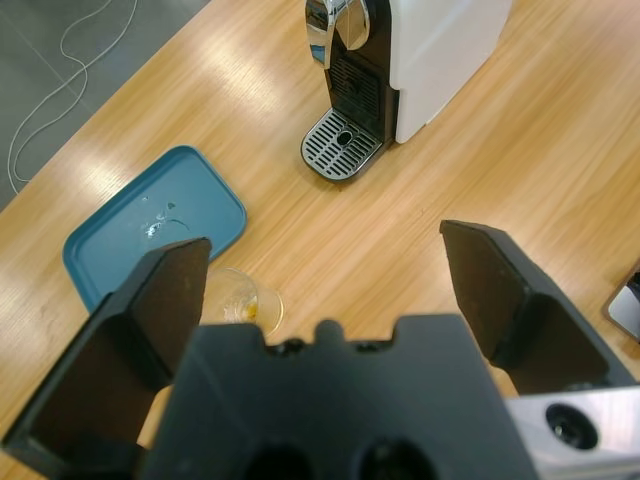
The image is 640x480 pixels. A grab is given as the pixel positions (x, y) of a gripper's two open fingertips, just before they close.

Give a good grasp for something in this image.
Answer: [[108, 196], [127, 208]]

